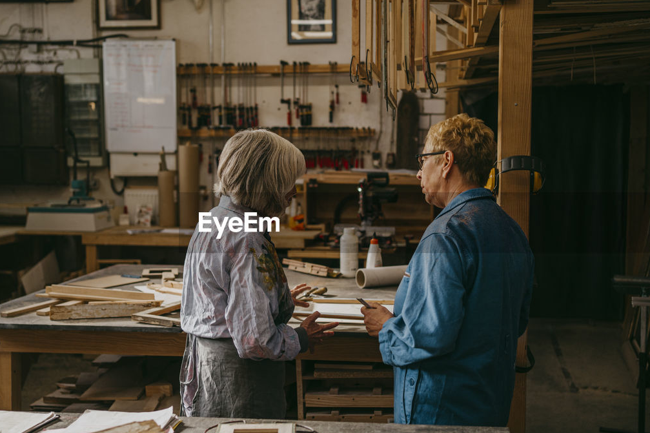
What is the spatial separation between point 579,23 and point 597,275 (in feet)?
11.5

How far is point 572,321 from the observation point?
584 cm

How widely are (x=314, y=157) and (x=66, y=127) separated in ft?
7.67

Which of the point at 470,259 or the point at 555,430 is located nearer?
the point at 470,259

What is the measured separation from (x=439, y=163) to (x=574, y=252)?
14.1 ft

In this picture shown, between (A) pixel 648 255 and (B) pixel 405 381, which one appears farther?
(A) pixel 648 255

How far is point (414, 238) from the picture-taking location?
4979 millimetres

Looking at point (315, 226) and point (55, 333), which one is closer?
point (55, 333)

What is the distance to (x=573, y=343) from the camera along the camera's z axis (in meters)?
5.28

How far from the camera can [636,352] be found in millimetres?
4643

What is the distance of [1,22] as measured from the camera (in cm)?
600

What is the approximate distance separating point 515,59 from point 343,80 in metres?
3.89

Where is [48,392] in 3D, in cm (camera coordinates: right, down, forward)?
(-185, 117, 420)

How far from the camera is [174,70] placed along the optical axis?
5812 mm

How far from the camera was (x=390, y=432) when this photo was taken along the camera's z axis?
1.61 meters

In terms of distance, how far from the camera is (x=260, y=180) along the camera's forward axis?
1.91m

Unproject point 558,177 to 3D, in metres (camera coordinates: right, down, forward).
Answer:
(2.05, -0.35, 5.70)

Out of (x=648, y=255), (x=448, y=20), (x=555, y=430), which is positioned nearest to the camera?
(x=448, y=20)

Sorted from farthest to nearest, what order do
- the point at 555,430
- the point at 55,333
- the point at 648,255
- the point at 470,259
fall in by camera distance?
1. the point at 648,255
2. the point at 555,430
3. the point at 55,333
4. the point at 470,259

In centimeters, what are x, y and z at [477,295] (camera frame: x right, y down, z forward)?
(41, 21, 172)

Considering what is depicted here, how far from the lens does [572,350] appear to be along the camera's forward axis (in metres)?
5.14

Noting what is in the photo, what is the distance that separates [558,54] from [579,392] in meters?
2.26

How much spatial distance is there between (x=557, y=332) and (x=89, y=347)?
4.24m
